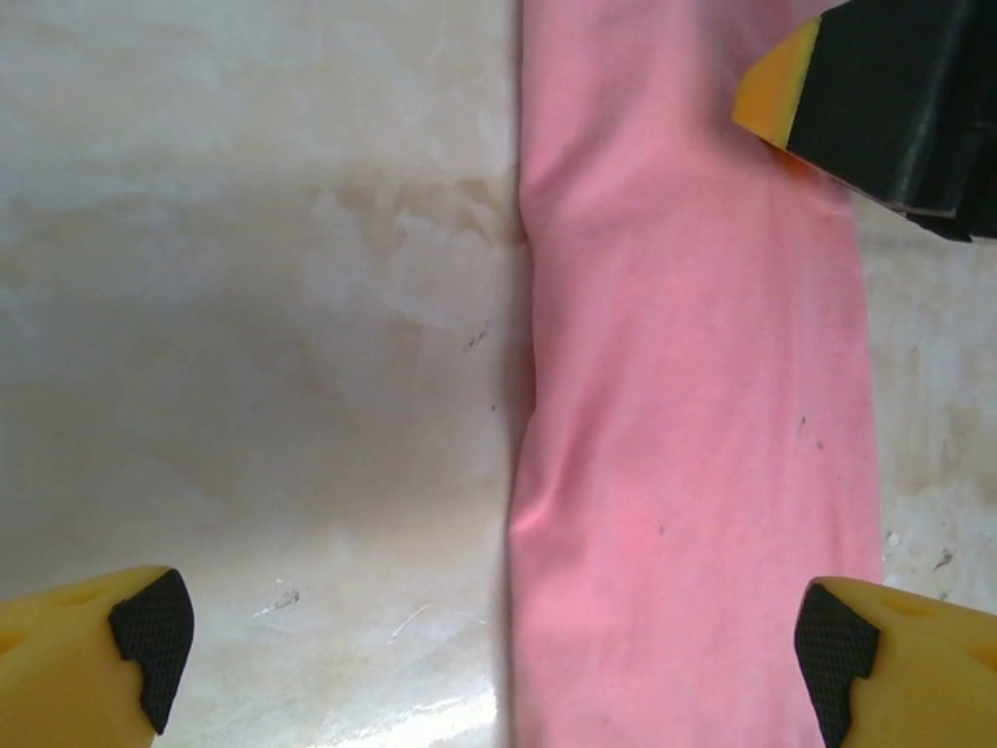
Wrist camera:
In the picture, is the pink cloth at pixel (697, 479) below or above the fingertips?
above
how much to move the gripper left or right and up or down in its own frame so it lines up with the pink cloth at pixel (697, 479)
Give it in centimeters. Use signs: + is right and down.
6.9, 4.9
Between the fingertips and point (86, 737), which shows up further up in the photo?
the fingertips
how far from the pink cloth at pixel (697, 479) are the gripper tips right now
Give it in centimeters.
13.2
